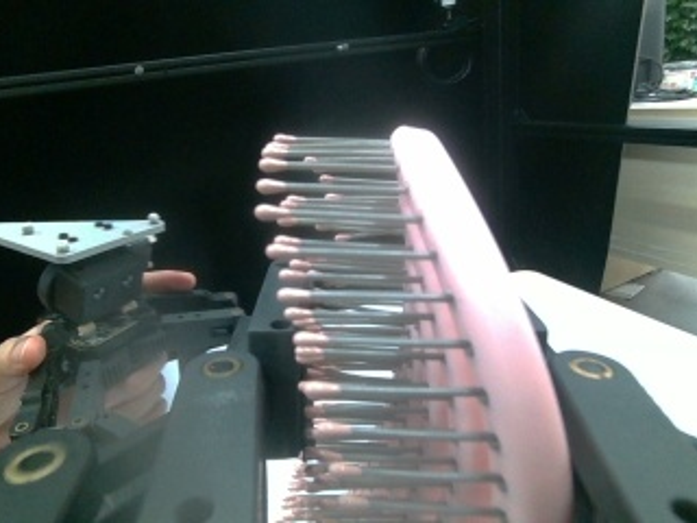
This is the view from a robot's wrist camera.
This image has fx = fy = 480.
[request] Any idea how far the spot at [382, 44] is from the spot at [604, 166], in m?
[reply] 0.686 meters
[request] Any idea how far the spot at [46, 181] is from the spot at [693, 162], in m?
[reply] 1.716 meters
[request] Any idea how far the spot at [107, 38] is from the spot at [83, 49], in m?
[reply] 0.059 meters
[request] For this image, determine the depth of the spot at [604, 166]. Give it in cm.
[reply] 123.1 centimeters
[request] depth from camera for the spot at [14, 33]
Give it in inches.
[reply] 38.7 inches
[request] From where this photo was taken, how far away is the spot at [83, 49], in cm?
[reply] 104.7 centimeters
